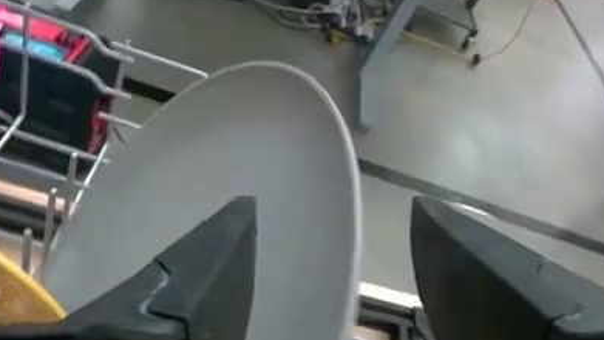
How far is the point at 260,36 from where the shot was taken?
2146 mm

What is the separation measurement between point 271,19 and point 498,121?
1197 millimetres

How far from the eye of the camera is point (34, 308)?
7.20 inches

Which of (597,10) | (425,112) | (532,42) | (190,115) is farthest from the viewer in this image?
(597,10)

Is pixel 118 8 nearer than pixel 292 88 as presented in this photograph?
No

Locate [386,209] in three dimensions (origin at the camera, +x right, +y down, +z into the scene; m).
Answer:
(0.301, 0.136, 1.806)

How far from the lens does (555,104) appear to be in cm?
274.6

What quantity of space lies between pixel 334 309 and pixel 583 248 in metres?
2.218

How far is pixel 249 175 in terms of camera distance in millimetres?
255

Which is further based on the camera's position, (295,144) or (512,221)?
(512,221)

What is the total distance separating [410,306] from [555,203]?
1.957 m

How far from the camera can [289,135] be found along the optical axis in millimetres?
236

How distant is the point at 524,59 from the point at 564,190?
1051 millimetres

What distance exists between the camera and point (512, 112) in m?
2.538

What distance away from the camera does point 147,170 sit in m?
0.324

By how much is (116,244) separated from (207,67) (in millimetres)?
1657

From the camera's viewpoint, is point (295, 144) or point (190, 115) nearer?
point (295, 144)

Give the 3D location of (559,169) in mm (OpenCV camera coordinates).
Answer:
(1208, -6, 2359)

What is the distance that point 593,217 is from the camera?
220.7 centimetres

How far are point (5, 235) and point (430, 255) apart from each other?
14.98 inches

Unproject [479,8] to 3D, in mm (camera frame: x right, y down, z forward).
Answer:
(1164, -1059, 3223)

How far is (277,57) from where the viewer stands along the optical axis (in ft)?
6.887

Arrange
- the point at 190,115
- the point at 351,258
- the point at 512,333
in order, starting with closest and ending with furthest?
1. the point at 512,333
2. the point at 351,258
3. the point at 190,115
